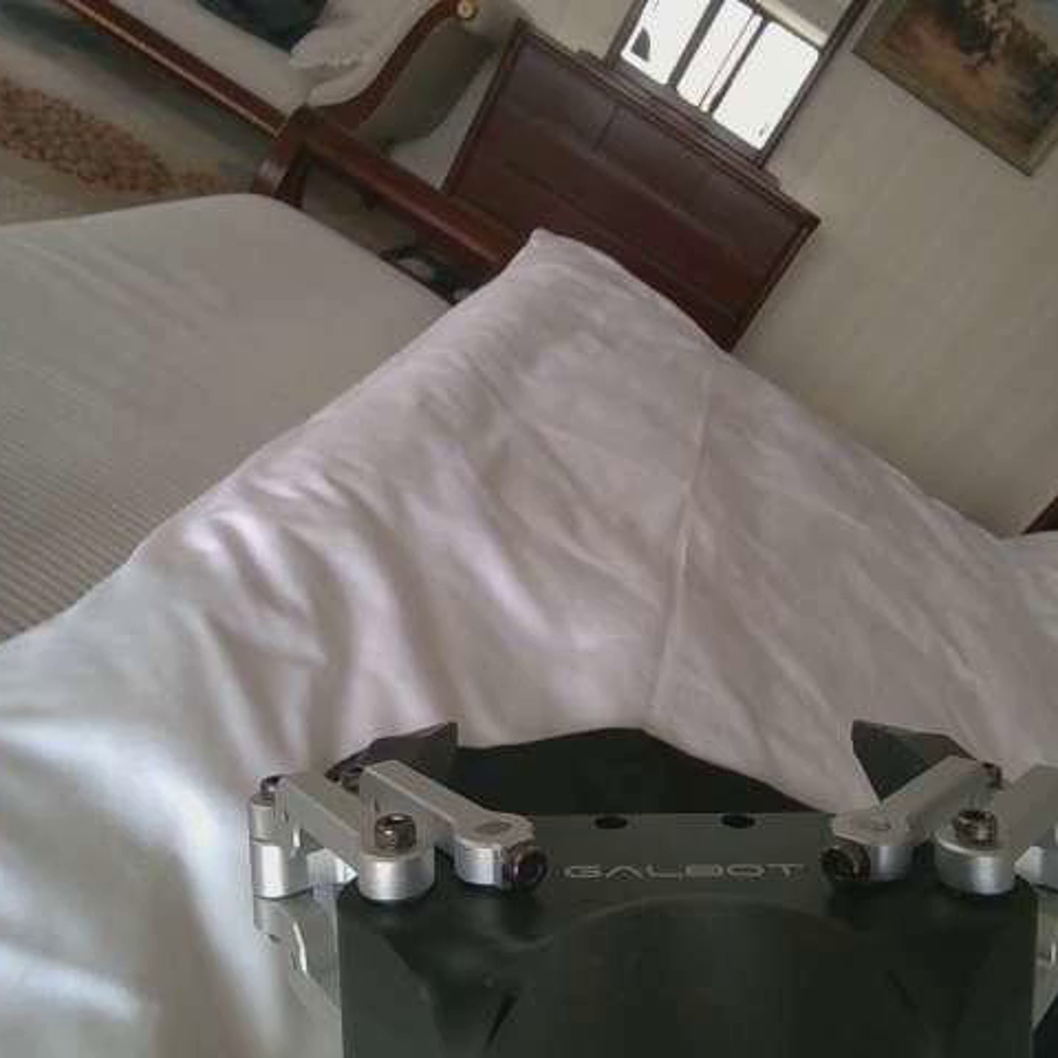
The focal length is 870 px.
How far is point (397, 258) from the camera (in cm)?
291.0
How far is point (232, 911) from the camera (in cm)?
33.4
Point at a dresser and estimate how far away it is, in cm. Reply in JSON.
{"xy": [569, 153], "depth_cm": 285.7}
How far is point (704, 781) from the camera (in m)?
0.537
